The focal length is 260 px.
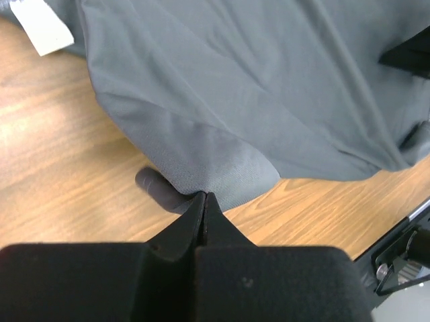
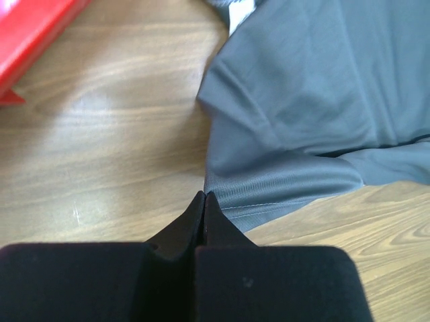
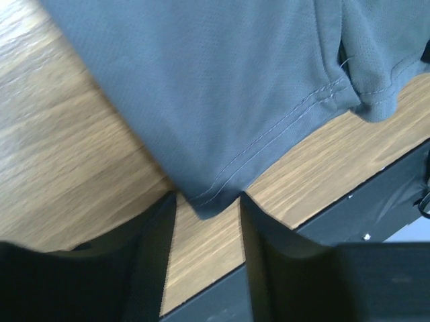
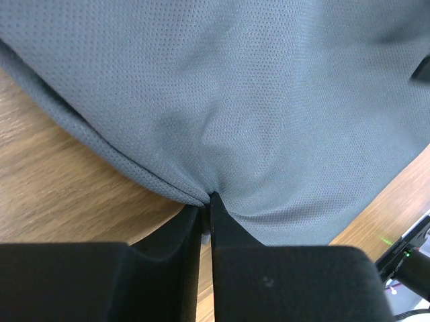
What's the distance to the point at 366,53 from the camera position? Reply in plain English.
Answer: Estimated at 147 mm.
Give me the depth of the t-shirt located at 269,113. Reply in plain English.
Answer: 130 mm from the camera.
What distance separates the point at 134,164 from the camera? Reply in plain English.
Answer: Somewhere near 106 mm.
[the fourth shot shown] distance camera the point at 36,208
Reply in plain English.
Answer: About 107 mm from the camera.
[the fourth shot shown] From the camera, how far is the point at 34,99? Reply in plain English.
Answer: Roughly 82 mm from the viewpoint.
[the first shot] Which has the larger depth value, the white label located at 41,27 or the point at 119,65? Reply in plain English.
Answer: The point at 119,65 lies farther out.
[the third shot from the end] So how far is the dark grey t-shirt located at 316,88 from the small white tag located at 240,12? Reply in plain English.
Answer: ~92 mm
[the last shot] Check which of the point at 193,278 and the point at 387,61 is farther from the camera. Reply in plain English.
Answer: That would be the point at 387,61.
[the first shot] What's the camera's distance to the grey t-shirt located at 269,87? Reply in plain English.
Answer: I'd estimate 287 mm.
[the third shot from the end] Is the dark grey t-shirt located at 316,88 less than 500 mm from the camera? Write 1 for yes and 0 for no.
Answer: 1
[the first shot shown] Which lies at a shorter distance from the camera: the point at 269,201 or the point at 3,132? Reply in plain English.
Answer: The point at 3,132 is closer to the camera.
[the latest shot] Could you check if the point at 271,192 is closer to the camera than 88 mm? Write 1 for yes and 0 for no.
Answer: 0
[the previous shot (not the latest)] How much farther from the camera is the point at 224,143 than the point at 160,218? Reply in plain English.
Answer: About 25 mm further away.
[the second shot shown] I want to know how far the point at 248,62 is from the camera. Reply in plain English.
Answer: Estimated at 213 mm.
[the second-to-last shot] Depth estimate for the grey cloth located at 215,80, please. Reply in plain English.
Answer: 119 mm.
